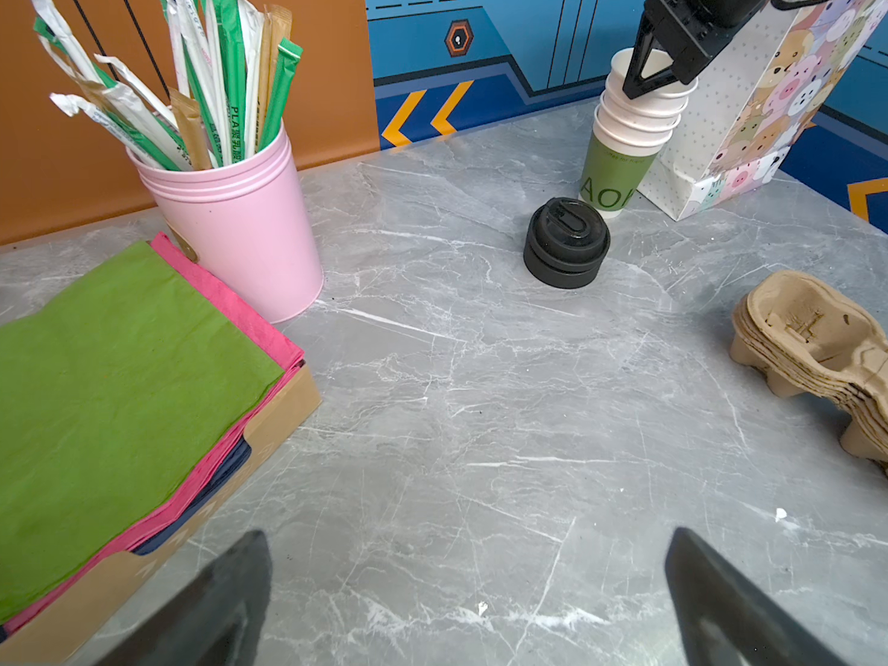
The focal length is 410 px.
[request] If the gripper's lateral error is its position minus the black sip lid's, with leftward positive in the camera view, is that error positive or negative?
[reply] Positive.
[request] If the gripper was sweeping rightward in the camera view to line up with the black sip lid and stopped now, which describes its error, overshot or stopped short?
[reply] Stopped short.
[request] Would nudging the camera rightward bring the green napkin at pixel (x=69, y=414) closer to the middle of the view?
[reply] No.
